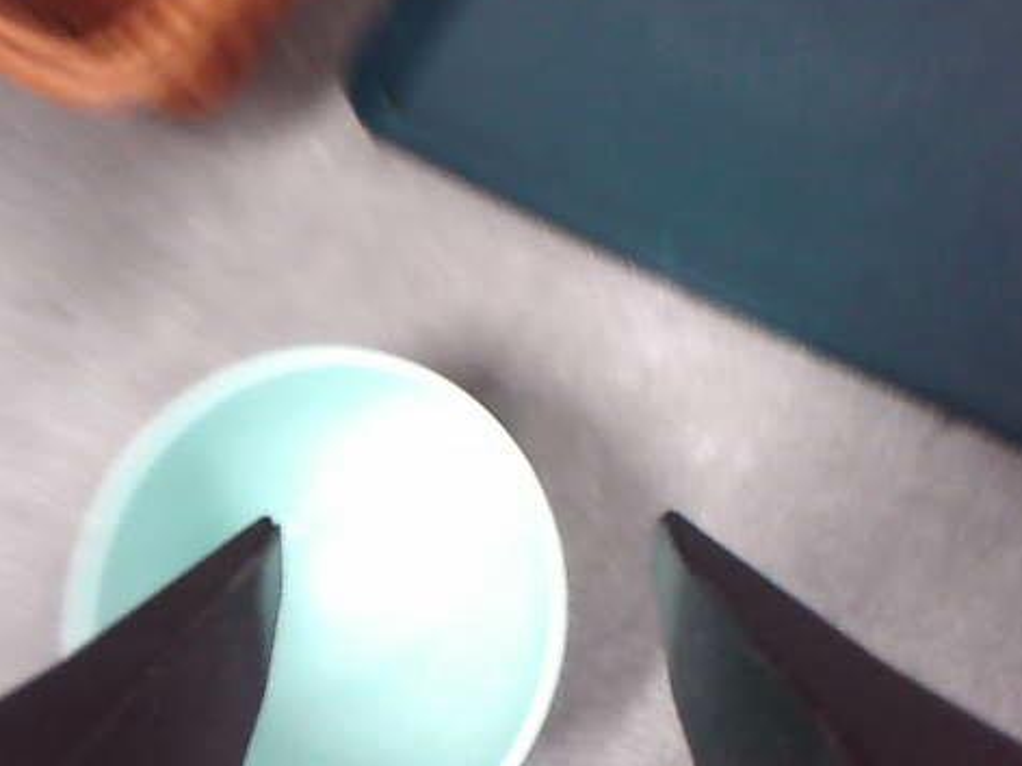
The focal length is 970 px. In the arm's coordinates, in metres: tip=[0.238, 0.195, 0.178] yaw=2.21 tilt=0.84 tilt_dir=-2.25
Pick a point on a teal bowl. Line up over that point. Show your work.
Teal bowl: at (416, 661)
Where the gripper would land: (619, 664)
Offset right in the picture ~ -0.054 m
Offset up in the picture ~ 0.000 m
Picture right, in the arm's axes = (cos(yaw), sin(yaw)) = (cos(2.21), sin(2.21)) = (-0.597, 0.803)
Picture up, in the arm's axes = (-sin(yaw), cos(yaw)) = (-0.803, -0.597)
Move = offset right * picture right + offset up * picture up = -0.054 * (-0.597, 0.803) + 0.000 * (-0.803, -0.597) = (0.032, -0.043) m
Goal = tip + move = (0.238, 0.195) + (0.032, -0.043) = (0.270, 0.152) m
Length of the move = sqrt(0.032**2 + (-0.043)**2) = 0.054 m
Lined up before the move (within 0.02 m)? 0.054 >= 0.02, so no
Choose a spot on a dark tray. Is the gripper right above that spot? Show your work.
Dark tray: at (821, 83)
Where the gripper would land: (619, 664)
Offset right in the picture ~ 0.073 m
Offset up in the picture ~ 0.167 m
Picture right, in the arm's axes = (cos(yaw), sin(yaw)) = (cos(2.21), sin(2.21)) = (-0.597, 0.803)
Picture up, in the arm's axes = (-sin(yaw), cos(yaw)) = (-0.803, -0.597)
Move = offset right * picture right + offset up * picture up = 0.073 * (-0.597, 0.803) + 0.167 * (-0.803, -0.597) = (-0.178, -0.041) m
Goal = tip + move = (0.238, 0.195) + (-0.178, -0.041) = (0.060, 0.154) m
Length of the move = sqrt((-0.178)**2 + (-0.041)**2) = 0.183 m
Lined up (within 0.02 m)? 0.183 >= 0.02, so no
